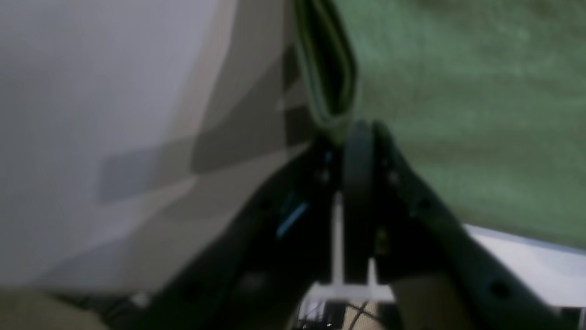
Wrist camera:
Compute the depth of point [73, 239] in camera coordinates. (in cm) 11.2 cm
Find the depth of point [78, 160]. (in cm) 11.1 cm
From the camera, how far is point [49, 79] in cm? 10.8 cm
